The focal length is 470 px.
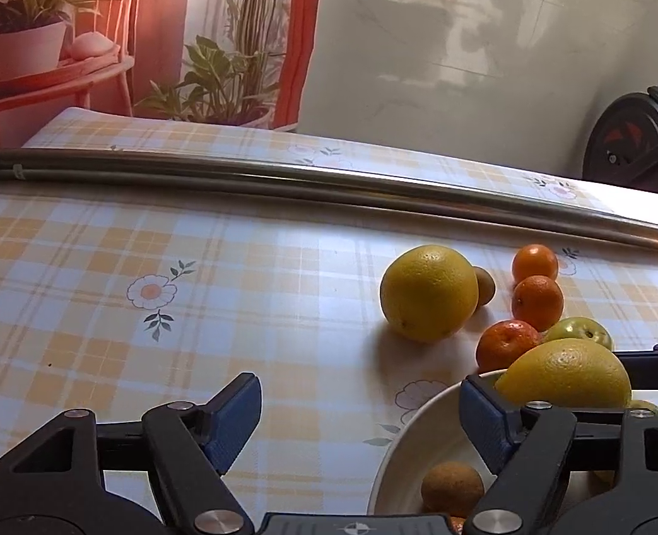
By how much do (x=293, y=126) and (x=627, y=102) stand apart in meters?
1.03

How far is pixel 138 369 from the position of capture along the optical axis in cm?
23.2

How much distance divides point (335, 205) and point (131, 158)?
173mm

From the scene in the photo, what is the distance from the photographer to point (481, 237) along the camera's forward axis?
0.38m

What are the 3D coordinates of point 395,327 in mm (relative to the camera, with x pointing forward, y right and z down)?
(268, 38, 35)

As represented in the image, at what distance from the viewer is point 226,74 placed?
981 mm

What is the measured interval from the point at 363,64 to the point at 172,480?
4.679ft

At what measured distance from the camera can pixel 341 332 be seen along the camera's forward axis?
277 millimetres

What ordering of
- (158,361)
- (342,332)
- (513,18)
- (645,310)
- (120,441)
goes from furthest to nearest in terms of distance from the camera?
(513,18) > (645,310) > (342,332) > (158,361) > (120,441)

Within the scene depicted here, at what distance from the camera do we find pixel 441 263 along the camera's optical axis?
0.26m

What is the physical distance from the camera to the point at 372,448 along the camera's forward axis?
0.713 ft

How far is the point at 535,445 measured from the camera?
0.08m

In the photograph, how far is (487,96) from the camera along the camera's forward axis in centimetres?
141.9

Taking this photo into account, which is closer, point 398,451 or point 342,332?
point 398,451

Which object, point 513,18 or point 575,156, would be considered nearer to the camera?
point 513,18

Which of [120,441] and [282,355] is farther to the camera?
[282,355]

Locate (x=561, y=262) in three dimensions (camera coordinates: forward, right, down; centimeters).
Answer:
(37.4, 20.1, -0.4)

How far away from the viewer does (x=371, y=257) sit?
1.114 ft

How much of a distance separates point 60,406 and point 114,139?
0.32 meters

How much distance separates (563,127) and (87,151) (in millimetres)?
1563

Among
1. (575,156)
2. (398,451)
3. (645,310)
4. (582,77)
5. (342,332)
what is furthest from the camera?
(575,156)

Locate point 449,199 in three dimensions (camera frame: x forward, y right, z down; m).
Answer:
(0.383, 0.100, -0.057)

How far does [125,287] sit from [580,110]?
63.82 inches
